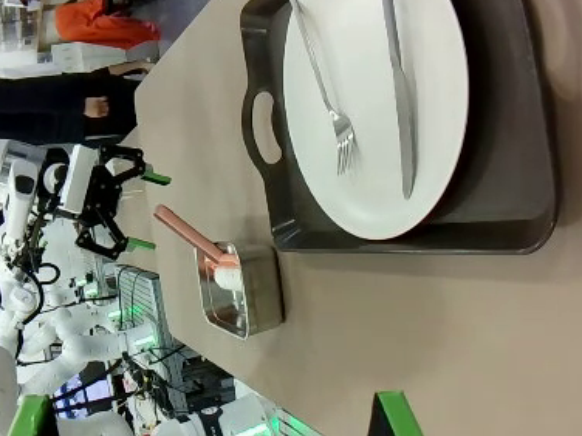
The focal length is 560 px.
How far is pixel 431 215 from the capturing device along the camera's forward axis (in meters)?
0.446

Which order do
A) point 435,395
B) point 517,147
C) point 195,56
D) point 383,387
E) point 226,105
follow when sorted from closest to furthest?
point 517,147 < point 435,395 < point 383,387 < point 226,105 < point 195,56

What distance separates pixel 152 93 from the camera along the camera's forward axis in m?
1.153

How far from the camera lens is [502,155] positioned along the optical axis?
0.370 metres

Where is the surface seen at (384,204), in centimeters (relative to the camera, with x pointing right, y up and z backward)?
(8.0, 1.2, -47.3)

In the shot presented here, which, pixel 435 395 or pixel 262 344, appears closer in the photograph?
pixel 435 395

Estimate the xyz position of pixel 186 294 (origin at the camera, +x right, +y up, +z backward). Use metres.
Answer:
(-0.210, -0.155, -1.113)

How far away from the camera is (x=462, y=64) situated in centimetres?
36.2

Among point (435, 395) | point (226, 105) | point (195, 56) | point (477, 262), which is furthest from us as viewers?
point (195, 56)

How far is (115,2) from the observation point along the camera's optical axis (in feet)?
13.490

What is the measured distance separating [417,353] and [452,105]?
224 millimetres

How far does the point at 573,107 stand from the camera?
0.314 metres

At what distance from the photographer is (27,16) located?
4500mm

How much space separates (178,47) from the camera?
3.152ft

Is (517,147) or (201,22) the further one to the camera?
(201,22)

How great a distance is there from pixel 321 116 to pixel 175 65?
1.762 feet

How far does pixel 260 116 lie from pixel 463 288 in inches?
14.74

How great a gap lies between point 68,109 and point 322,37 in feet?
6.853

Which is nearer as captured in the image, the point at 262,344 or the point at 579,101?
the point at 579,101

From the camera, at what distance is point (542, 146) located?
338 millimetres

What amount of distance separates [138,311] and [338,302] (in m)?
2.238

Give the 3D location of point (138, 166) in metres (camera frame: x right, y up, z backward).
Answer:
(-0.200, 0.070, -0.721)

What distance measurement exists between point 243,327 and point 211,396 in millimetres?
1705
